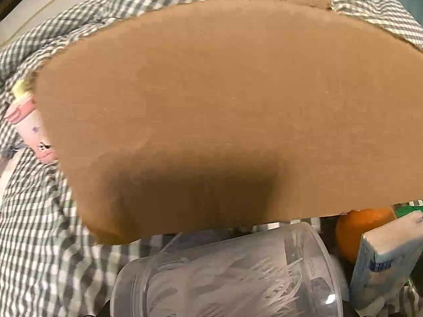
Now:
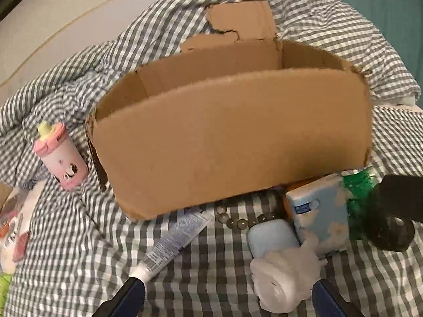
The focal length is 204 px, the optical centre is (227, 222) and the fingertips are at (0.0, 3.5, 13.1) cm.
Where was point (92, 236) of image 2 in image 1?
[58, 239]
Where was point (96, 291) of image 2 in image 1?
out of view
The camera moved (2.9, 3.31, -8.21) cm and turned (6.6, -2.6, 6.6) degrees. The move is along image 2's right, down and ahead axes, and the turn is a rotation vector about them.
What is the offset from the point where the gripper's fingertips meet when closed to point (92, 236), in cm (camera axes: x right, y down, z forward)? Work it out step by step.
In image 1: (58, 239)
Lens distortion: too large to triangulate
Depth by eye ≈ 22.9 cm
Right of the camera ≈ -18.0 cm
Down from the camera ≈ 2.0 cm
From the fingertips = (right, down, depth) - fingertips = (-18.0, 2.0, 22.9) - (0.0, 3.5, 13.1) = (-18.0, -1.5, 9.8) cm
Would closing now pinch that exact spot? no
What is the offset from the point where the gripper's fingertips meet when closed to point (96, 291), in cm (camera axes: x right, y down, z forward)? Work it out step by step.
In image 1: out of view, so can't triangulate
Depth by eye ≈ 20.0 cm
Right of the camera ≈ -15.8 cm
Down from the camera ≈ 8.4 cm
From the fingertips = (right, down, depth) - fingertips = (-15.8, 8.4, 20.0) - (0.0, 3.5, 13.1) = (-15.8, 4.9, 6.9) cm
Would closing now pinch that exact spot? no
